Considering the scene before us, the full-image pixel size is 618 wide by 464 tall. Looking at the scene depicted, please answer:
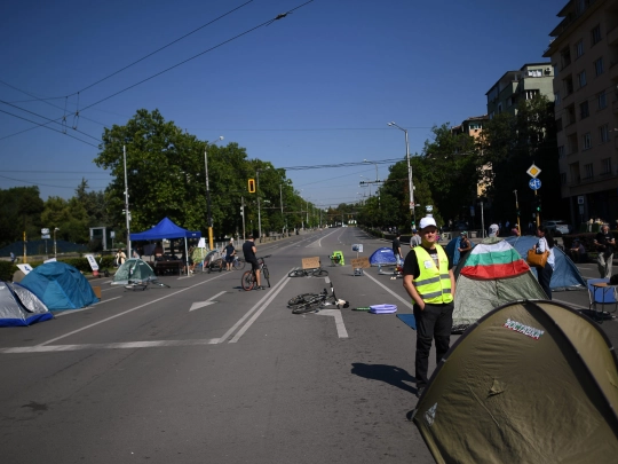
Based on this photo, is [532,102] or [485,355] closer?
[485,355]

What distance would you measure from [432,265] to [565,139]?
52.0m

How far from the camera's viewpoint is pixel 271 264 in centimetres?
3615

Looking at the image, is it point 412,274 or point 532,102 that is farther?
point 532,102

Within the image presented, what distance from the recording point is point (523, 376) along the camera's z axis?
4312mm

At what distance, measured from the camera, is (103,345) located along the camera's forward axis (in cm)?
1021

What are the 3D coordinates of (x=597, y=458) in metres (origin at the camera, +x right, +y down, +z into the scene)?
(1.89, 1.48, 3.66)

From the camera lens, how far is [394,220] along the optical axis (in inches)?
2890

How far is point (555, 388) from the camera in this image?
4.07 metres

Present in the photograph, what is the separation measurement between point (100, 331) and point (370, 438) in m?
8.61

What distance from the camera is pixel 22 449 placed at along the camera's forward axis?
16.6ft

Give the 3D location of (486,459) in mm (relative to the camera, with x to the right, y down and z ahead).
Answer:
(1305, 1670, 4100)

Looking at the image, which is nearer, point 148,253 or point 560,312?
point 560,312

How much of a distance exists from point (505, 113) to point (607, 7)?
1935 cm

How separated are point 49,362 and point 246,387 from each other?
402 centimetres

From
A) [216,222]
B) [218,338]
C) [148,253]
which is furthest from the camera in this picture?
[216,222]

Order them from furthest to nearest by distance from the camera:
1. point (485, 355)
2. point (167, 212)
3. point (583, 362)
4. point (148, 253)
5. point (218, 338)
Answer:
point (167, 212) → point (148, 253) → point (218, 338) → point (485, 355) → point (583, 362)

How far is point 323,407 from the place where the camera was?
5.88 meters

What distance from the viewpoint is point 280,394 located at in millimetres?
6441

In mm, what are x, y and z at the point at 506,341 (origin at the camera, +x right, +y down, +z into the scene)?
(1613, 898, 4570)

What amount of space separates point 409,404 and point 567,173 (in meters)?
53.5

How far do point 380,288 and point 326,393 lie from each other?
11932 mm

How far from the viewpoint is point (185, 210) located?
52.7 metres
